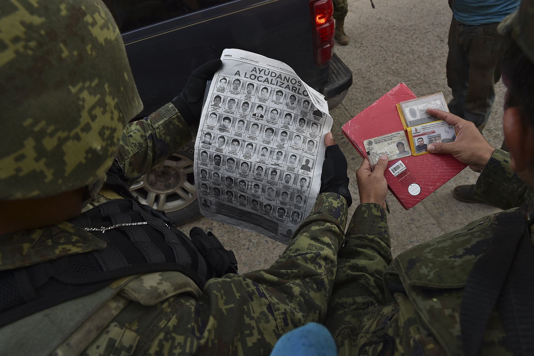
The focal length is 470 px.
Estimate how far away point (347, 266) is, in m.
0.713
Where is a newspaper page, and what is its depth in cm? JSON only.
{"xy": [260, 145], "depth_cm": 82.7}
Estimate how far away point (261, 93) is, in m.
0.851
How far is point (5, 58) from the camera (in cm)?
45.8
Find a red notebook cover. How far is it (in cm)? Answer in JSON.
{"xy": [416, 166], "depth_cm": 84.3}
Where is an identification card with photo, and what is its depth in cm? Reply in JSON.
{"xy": [421, 108], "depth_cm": 88.3}
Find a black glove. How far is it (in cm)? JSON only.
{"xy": [195, 92], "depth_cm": 84.1}
